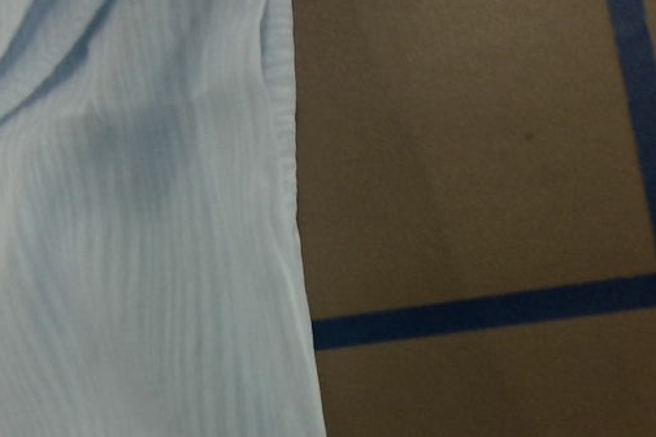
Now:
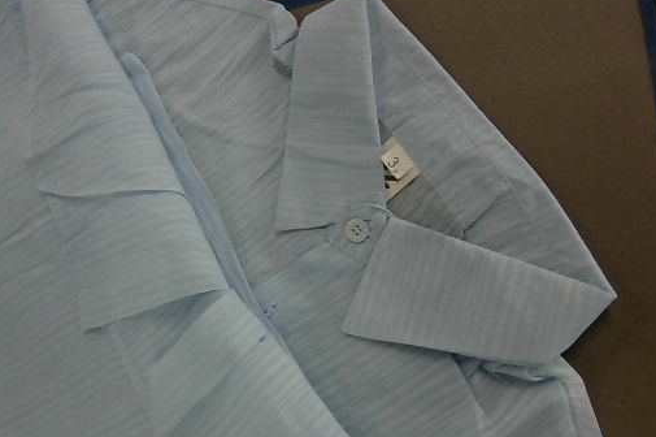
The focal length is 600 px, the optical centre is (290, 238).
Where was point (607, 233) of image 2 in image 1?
out of view
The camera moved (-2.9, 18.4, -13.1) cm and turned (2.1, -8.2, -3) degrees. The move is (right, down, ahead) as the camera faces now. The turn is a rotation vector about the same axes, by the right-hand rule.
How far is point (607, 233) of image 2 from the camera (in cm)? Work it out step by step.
In image 1: out of view, so can't triangulate
Estimated depth: about 27.1 cm
